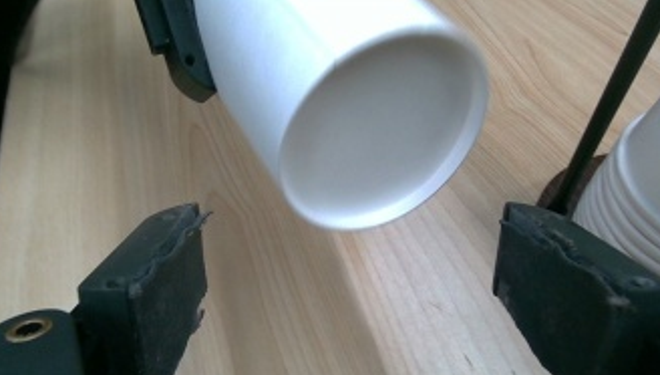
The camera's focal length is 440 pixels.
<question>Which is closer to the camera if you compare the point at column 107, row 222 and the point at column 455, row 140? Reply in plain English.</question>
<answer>The point at column 455, row 140 is closer to the camera.</answer>
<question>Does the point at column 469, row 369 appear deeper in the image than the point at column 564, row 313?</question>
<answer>yes</answer>
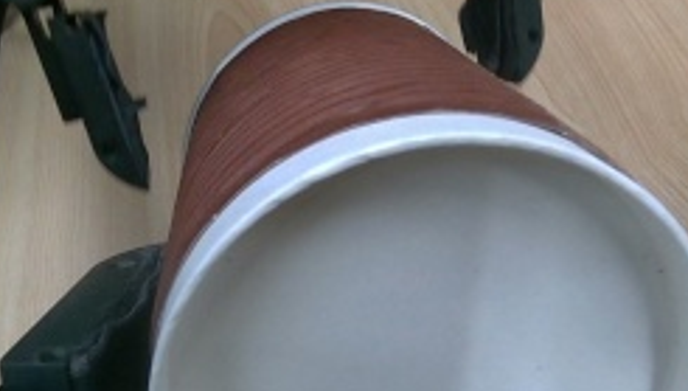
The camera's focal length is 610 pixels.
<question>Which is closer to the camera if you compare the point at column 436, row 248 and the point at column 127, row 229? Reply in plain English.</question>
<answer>The point at column 436, row 248 is closer to the camera.</answer>
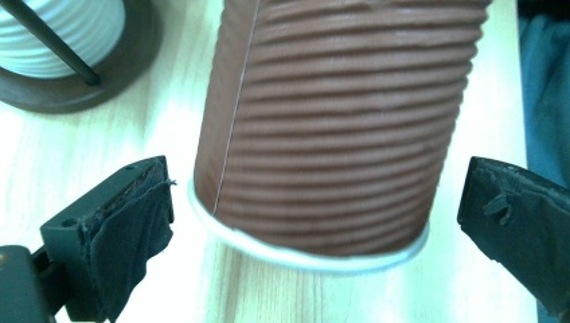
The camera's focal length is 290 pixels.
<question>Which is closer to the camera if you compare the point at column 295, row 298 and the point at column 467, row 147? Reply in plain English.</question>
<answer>The point at column 295, row 298 is closer to the camera.</answer>
